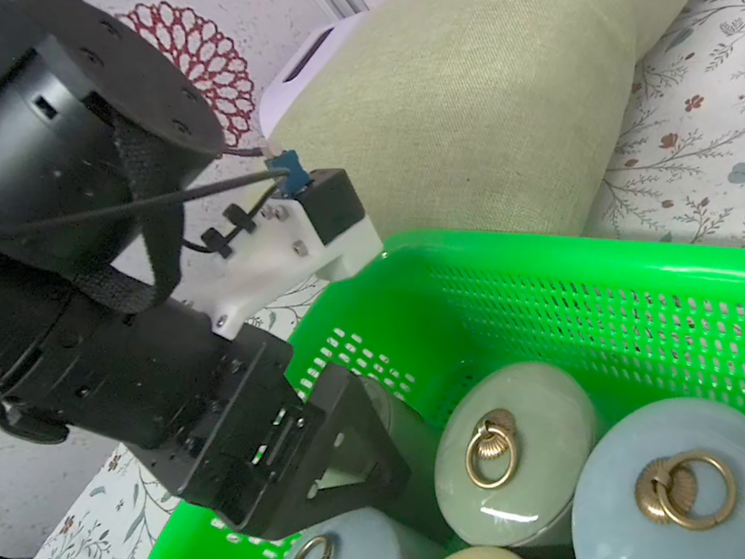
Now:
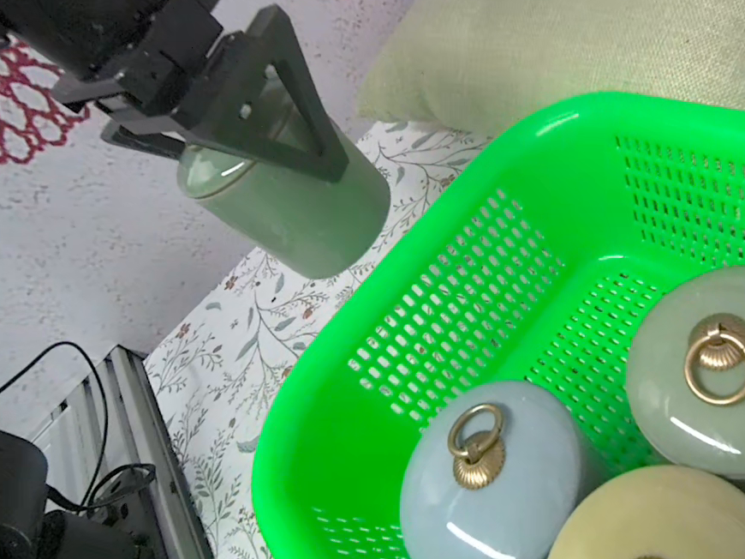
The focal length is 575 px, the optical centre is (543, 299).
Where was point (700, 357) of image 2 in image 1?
[479, 450]
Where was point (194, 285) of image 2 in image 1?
[77, 473]
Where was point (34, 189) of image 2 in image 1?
out of view
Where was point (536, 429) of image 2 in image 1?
[362, 546]
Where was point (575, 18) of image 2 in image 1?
[381, 171]
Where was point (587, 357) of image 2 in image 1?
hidden
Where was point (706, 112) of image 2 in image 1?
[482, 239]
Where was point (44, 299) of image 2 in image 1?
out of view
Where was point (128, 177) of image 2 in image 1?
out of view
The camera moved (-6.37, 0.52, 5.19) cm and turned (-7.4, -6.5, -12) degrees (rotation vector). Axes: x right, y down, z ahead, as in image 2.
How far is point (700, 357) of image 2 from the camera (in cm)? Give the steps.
In image 1: (479, 450)
Lens distortion: small, but non-square pixels can throw off triangulation
Depth ≈ 20.3 cm
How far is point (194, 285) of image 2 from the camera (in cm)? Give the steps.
In image 1: (77, 473)
Lens distortion: small, but non-square pixels can throw off triangulation
Depth ≈ 67.6 cm
